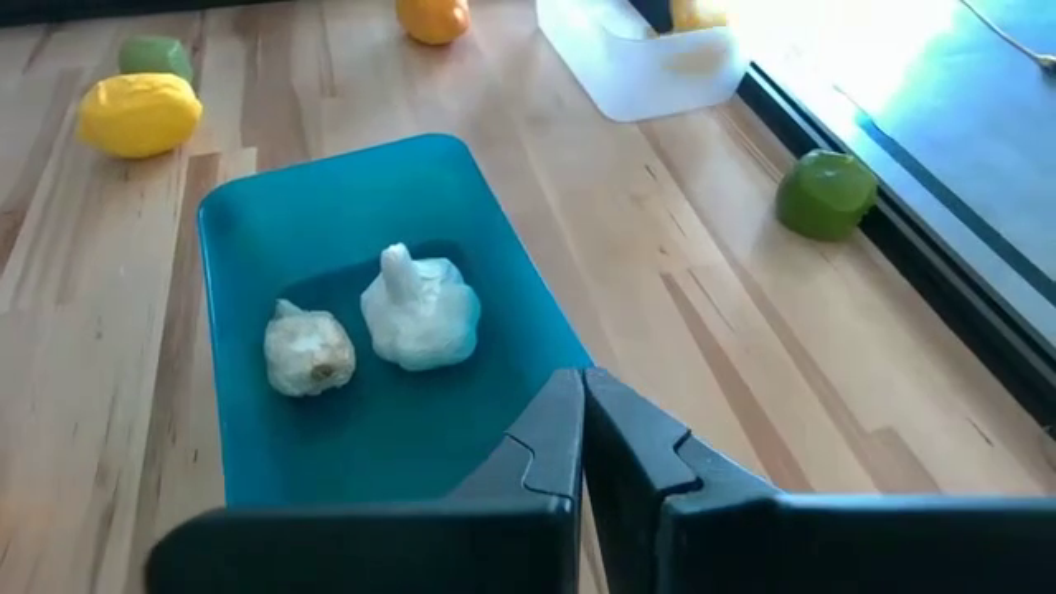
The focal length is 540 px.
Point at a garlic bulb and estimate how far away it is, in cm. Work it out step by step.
Location: (309, 353)
Edge pixels: (264, 341), (353, 366)
Apparent size = √((353 − 264)² + (366 − 341)²) = 92 px
True size ≈ 3.9 cm
Depth = focal length × true size / apparent size = 540 × 3.9 / 92 = 22.9 cm
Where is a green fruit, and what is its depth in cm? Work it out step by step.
Location: (827, 190)
Edge pixels: (793, 169), (856, 221)
Apparent size = √((856 − 793)² + (221 − 169)²) = 82 px
True size ≈ 4.7 cm
Depth = focal length × true size / apparent size = 540 × 4.7 / 82 = 31.0 cm
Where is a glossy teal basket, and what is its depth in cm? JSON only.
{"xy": [383, 439], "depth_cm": 24.1}
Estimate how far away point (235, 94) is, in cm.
40.3
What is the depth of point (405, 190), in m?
0.285
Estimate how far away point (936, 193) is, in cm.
167.1
